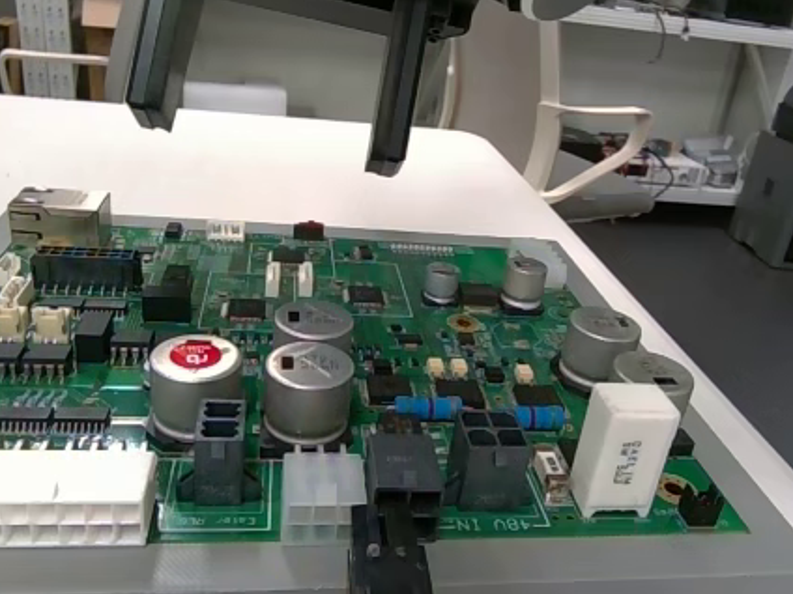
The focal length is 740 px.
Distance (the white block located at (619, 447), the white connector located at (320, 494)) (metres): 0.06
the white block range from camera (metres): 0.14
